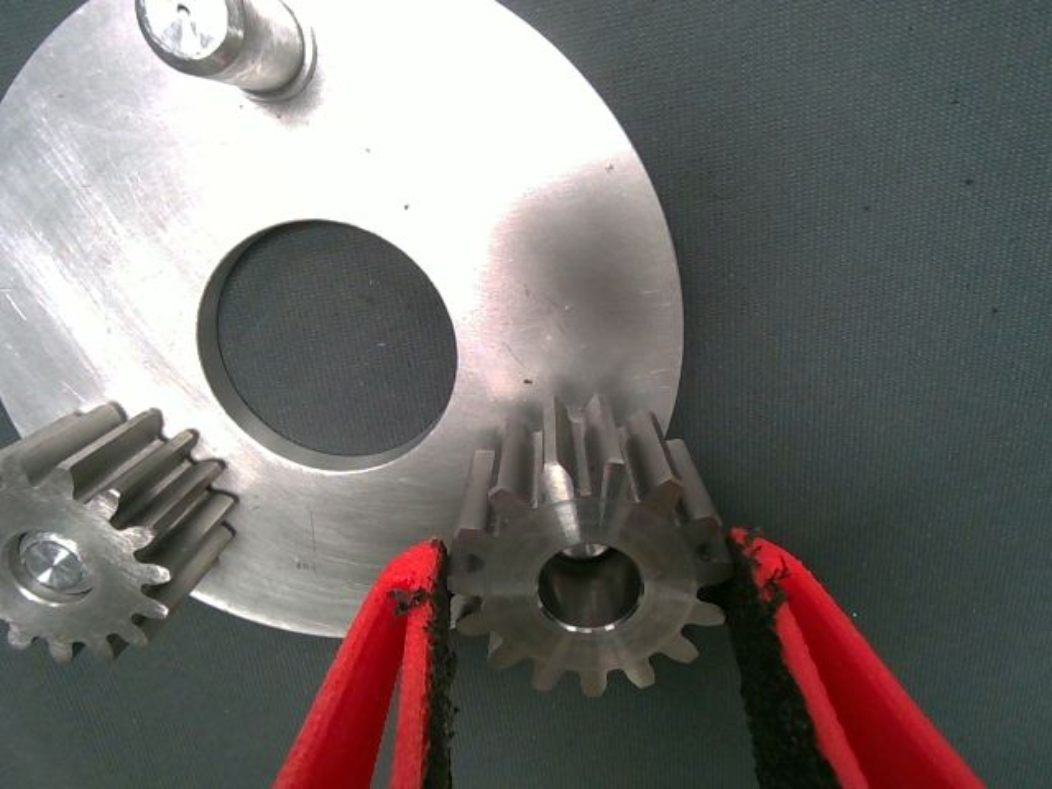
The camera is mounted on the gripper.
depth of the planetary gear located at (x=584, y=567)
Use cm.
Approx. 10.0 cm.
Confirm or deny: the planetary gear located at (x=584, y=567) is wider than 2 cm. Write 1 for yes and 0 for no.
1
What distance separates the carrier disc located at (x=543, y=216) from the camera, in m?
Approx. 0.112 m.
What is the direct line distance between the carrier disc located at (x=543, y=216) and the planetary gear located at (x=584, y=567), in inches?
Approx. 2.4 in.
